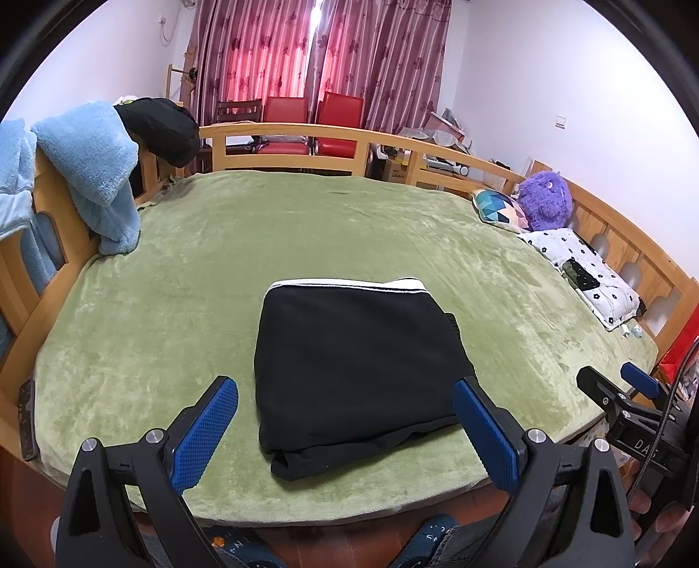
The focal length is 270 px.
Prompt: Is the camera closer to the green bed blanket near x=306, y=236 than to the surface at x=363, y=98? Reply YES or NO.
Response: YES

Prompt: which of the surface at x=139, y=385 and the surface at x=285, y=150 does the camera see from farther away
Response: surface at x=285, y=150

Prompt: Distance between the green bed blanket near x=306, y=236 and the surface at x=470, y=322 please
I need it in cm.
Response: 46.4

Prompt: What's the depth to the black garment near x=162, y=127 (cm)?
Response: 56.8

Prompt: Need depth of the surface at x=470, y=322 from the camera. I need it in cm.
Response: 52.6

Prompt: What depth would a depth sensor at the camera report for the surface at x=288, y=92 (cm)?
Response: 176.7

